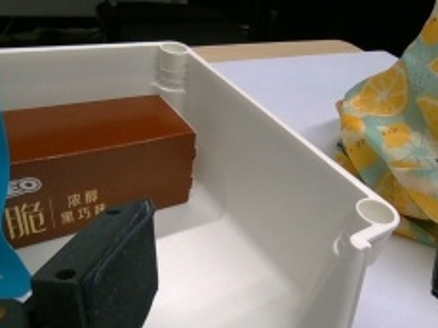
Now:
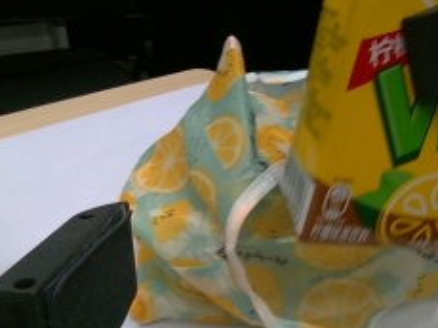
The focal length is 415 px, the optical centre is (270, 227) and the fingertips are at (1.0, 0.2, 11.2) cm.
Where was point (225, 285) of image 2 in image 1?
out of view
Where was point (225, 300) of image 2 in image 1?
[433, 199]
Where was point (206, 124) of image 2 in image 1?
[428, 62]
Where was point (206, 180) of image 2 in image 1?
[436, 103]
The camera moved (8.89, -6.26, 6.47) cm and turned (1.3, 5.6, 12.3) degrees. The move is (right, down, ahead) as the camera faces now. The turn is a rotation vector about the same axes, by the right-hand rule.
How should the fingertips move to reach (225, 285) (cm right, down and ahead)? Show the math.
Match in image 1: out of view, so can't triangulate
Depth by eye ≈ 19.1 cm
Right of the camera = (x - centre x) × depth / focal length = (225 - 270) × 19.1 / 415 = -2.1 cm
Down from the camera = (y - centre y) × depth / focal length = (285 - 227) × 19.1 / 415 = 2.7 cm
From the fingertips = (right, down, depth) - fingertips = (-2.1, 2.7, 19.1) - (1.0, 0.2, 11.2) = (-3.1, 2.5, 7.9) cm
Is that point where the fingertips would close? no
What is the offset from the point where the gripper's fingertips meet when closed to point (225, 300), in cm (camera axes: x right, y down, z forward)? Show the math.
Match in image 1: (433, 199)
Lens distortion: small
With the camera's turn undone = (433, 199) rotated by (-1.3, -5.6, -12.3) degrees = (380, 180)
Disparity in x = 380 - 225 = 155 px
Pixels from centre = 380 - 270 = 110 px
Depth = (focal length × move right - pixels from centre × move ahead) / disparity = (415 × 8.89 - 110 × 6.47) / 155 = (3689.35 - 711.7) / 155 = 2977.65 / 155 = 19.2 cm
Right of the camera = (x - centre x) × depth / focal length = (225 - 270) × 19.2 / 415 = -2.1 cm
Down from the camera = (y - centre y) × depth / focal length = (300 - 227) × 19.2 / 415 = 3.4 cm
From the fingertips = (right, down, depth) - fingertips = (-2.1, 3.4, 19.2) - (1.0, 0.2, 11.2) = (-3.1, 3.2, 8.0) cm
Is that point where the fingertips would close? no
